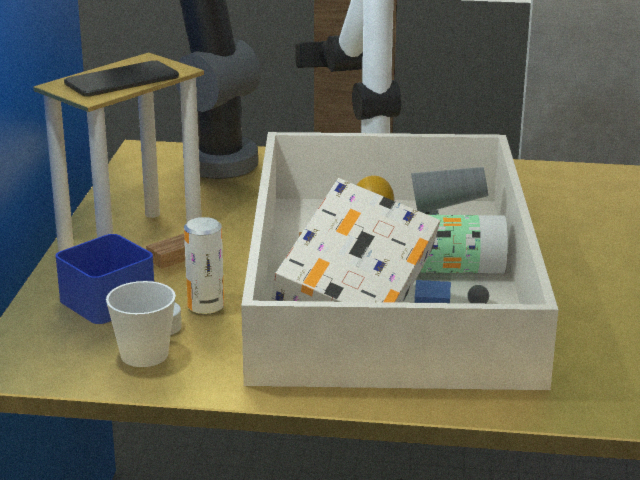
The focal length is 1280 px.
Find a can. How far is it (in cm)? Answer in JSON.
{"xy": [204, 265], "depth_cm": 179.8}
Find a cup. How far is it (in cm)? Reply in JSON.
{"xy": [448, 187], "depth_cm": 199.4}
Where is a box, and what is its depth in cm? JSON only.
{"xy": [356, 250], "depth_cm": 172.4}
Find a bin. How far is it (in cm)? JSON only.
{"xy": [96, 263], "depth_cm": 190.3}
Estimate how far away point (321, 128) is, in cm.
447.0
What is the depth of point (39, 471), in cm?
228.1
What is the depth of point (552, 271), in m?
1.963
